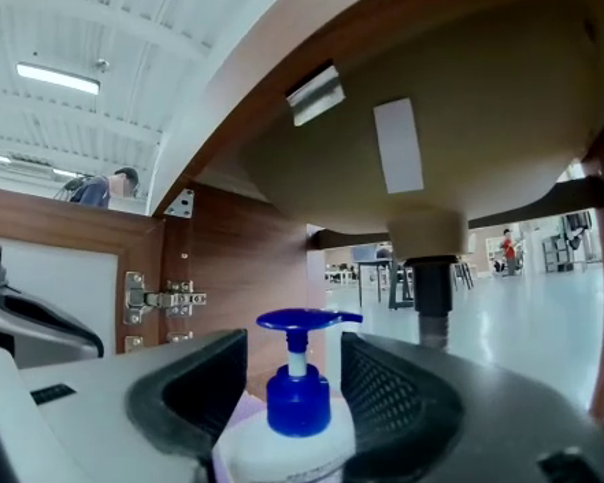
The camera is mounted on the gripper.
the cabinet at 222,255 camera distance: 0.318 metres
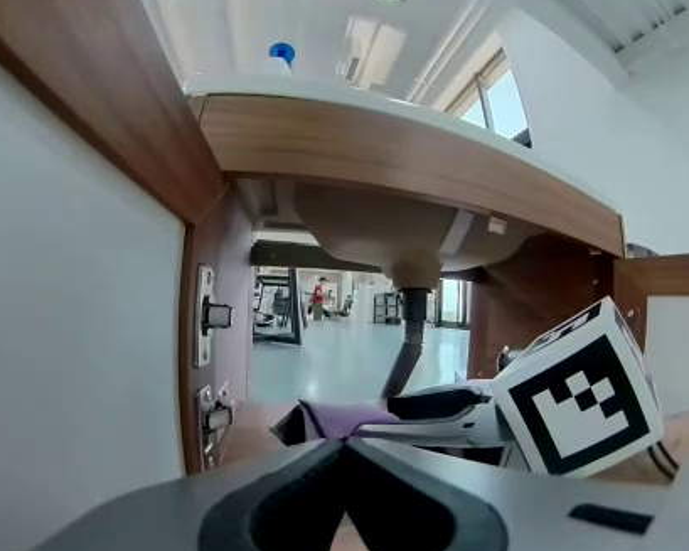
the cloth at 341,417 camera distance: 0.193 metres
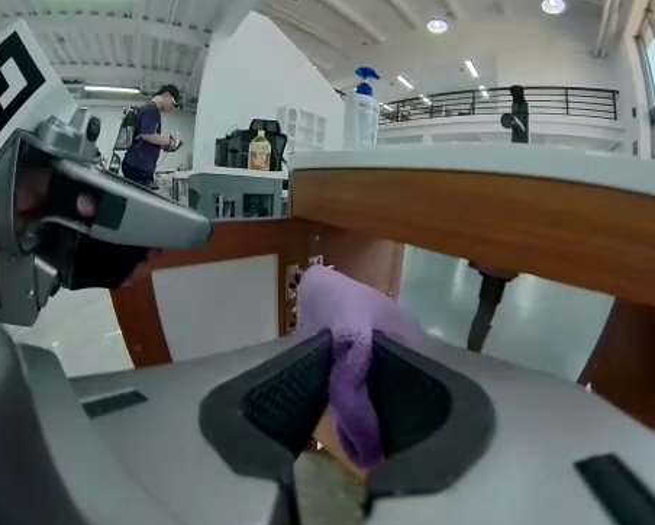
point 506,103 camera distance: 3.573 metres
